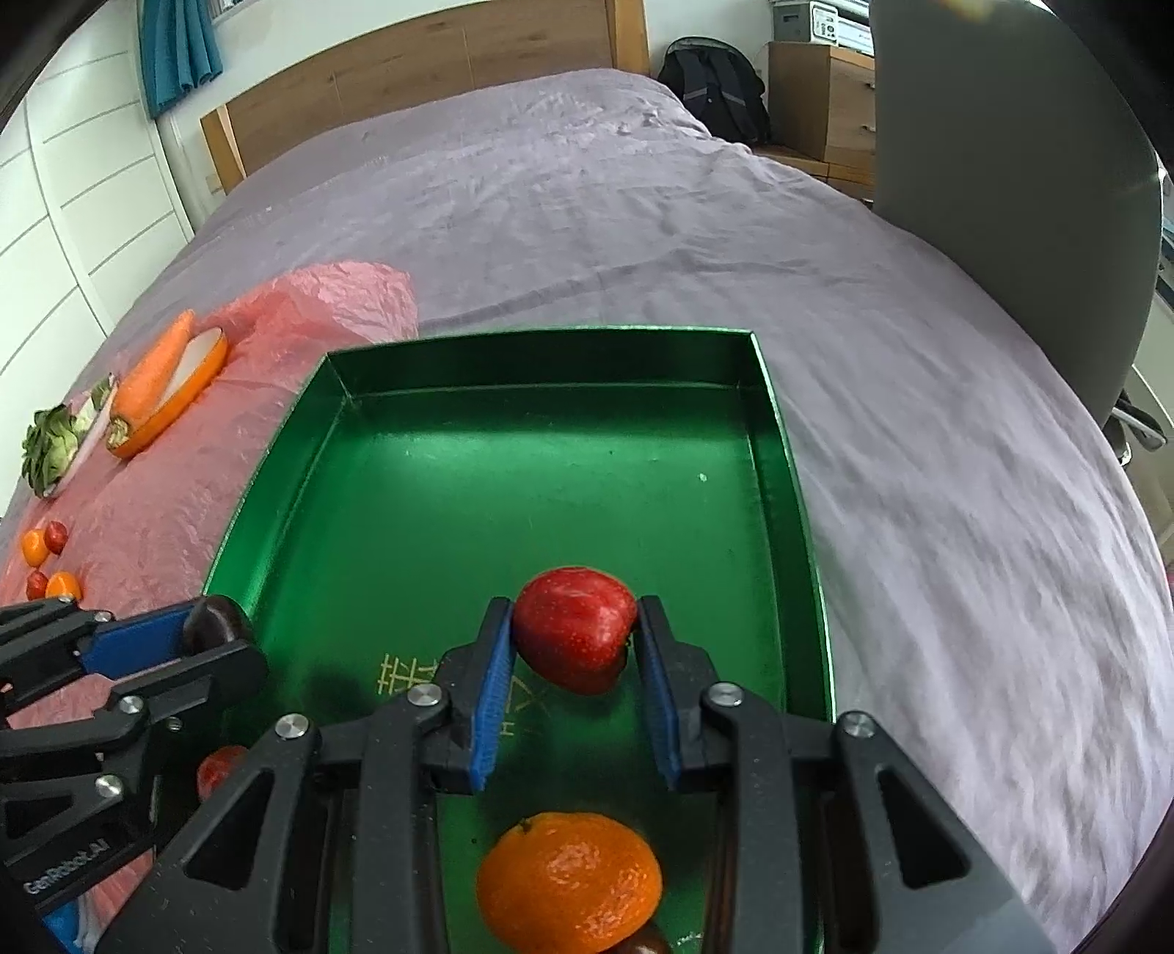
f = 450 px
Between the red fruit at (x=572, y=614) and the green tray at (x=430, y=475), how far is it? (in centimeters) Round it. 12 centimeters
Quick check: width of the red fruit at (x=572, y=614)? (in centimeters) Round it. 3 centimeters
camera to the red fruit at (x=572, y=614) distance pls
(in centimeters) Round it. 10 centimeters
